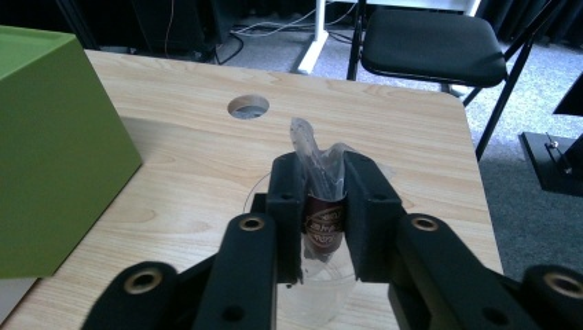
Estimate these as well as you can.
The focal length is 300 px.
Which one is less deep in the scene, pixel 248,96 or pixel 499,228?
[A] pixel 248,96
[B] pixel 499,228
[A]
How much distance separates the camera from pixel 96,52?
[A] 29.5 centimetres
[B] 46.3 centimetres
[B]
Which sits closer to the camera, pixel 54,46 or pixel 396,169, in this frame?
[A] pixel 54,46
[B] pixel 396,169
[A]
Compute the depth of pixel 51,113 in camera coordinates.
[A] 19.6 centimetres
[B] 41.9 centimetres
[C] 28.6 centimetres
[A]
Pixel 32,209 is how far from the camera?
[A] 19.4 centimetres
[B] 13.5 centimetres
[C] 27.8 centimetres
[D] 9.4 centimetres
[A]
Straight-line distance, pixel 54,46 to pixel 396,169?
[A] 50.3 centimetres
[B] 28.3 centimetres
[B]
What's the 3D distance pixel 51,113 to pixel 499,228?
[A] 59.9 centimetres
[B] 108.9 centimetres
[B]
